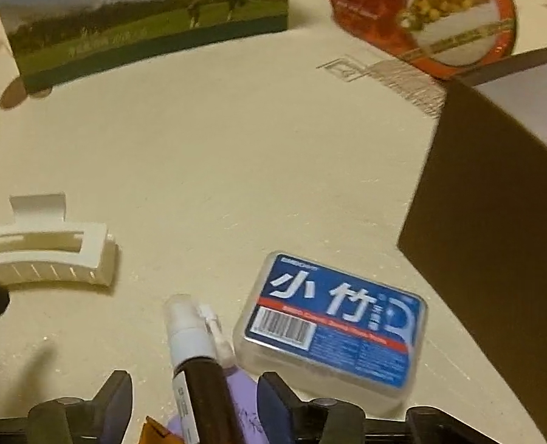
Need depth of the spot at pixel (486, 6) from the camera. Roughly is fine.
35 centimetres
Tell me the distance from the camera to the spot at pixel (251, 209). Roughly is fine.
28 centimetres
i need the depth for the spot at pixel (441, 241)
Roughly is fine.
23 centimetres
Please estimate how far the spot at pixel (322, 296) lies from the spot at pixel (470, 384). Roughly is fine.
10 centimetres
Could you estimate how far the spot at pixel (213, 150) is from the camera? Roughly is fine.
32 centimetres
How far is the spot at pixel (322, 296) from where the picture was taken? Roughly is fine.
21 centimetres
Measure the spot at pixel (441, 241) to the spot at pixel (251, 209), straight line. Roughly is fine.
12 centimetres
